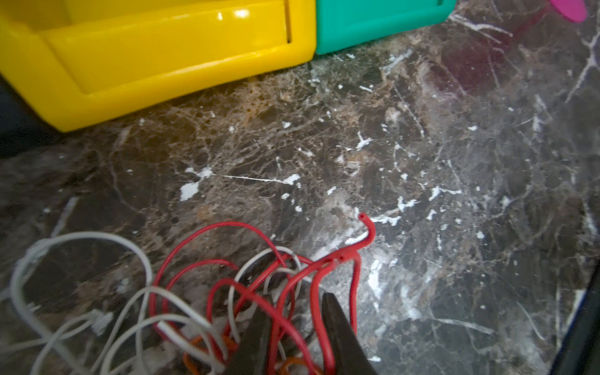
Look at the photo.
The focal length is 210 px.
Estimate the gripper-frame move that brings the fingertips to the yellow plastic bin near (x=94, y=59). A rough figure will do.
7 cm to the left, 9 cm up and 2 cm forward

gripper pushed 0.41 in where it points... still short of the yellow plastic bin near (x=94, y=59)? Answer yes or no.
yes

